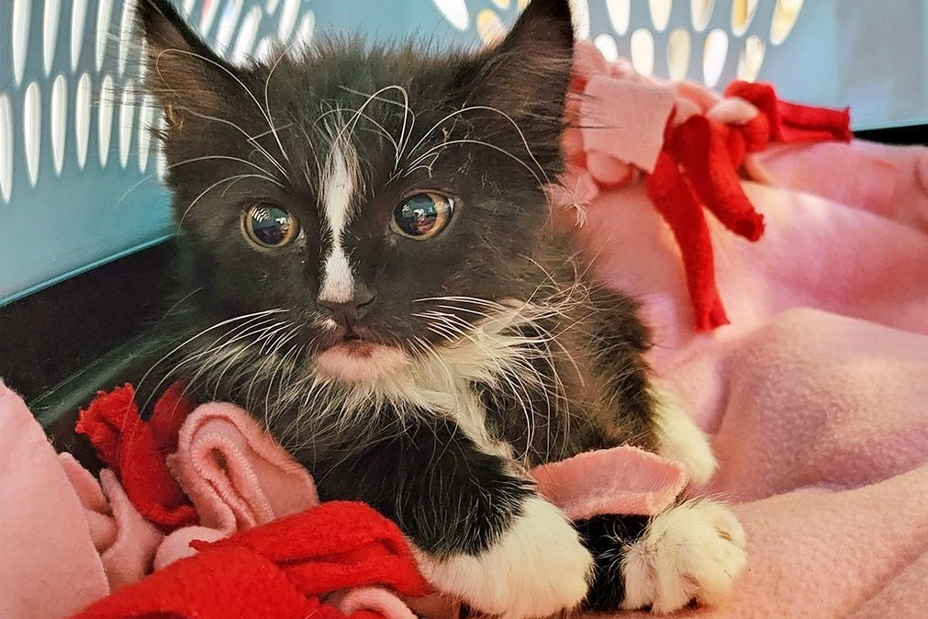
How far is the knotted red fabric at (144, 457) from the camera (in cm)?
20.0
